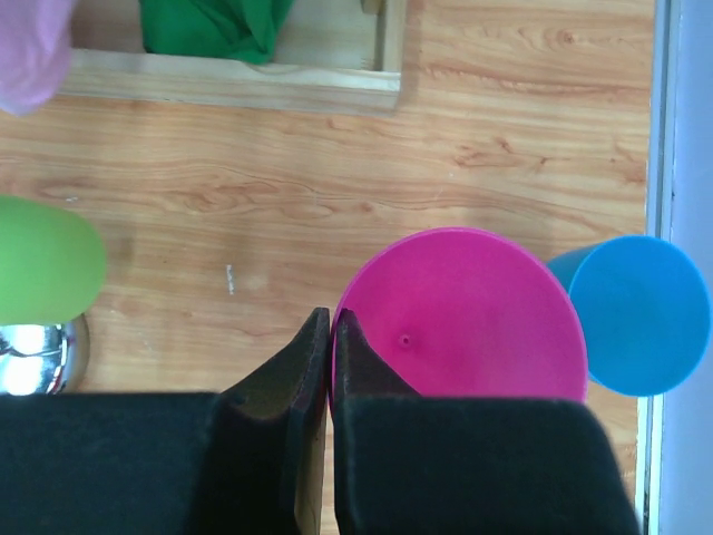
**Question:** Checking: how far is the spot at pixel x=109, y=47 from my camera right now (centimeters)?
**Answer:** I'd estimate 38 centimeters.

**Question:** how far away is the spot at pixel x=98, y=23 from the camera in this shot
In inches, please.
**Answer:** 15 inches or so.

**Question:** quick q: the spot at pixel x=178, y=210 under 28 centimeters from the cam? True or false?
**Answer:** false

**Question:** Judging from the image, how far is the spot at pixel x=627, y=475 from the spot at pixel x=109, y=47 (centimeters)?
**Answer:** That's roughly 60 centimeters.

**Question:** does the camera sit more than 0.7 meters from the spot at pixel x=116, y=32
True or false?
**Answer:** false

